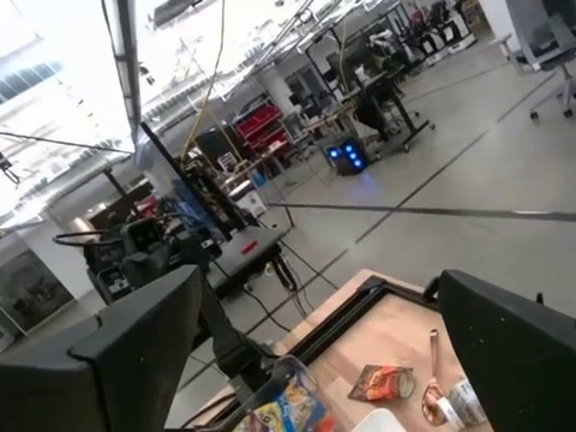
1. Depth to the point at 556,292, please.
180.2 cm
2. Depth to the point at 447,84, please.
602.6 cm
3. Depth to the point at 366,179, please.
492.4 cm
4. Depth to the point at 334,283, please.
308.1 cm
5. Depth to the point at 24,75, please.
304.6 cm
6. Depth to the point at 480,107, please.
474.5 cm
